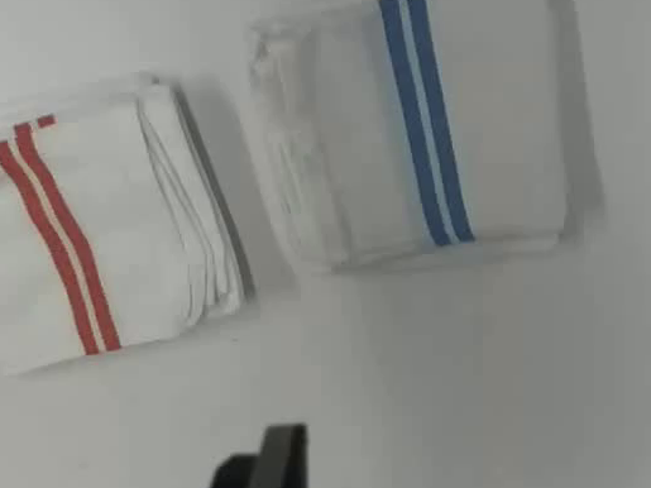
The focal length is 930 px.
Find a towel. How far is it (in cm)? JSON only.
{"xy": [53, 199], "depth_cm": 54.5}
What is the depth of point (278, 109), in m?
0.51
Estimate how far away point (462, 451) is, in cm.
68.0
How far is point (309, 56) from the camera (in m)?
0.50
